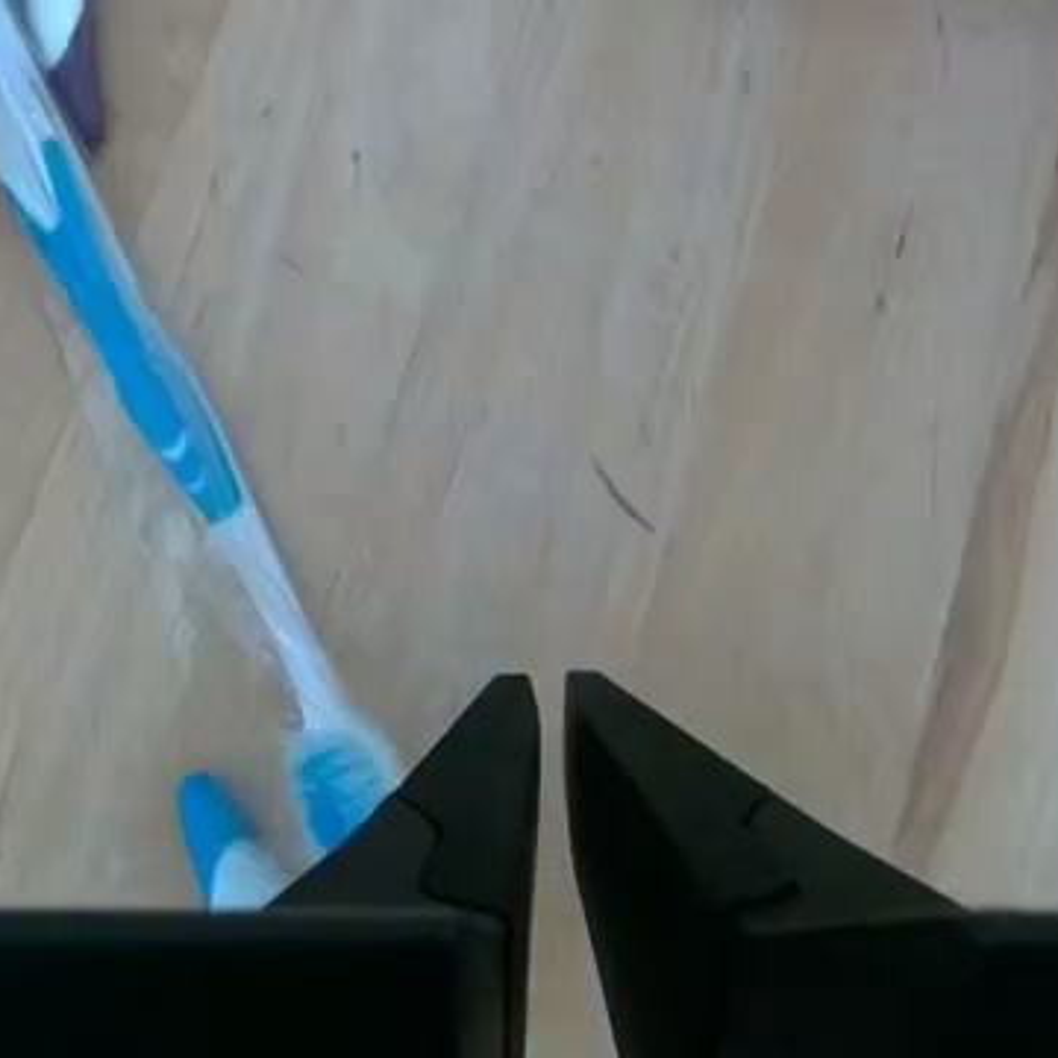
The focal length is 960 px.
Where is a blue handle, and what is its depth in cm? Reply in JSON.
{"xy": [160, 395], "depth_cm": 13.8}
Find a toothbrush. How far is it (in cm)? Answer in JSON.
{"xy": [342, 759], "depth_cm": 13.7}
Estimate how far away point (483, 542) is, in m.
0.14
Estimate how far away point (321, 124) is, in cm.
15.2
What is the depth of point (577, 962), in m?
0.14
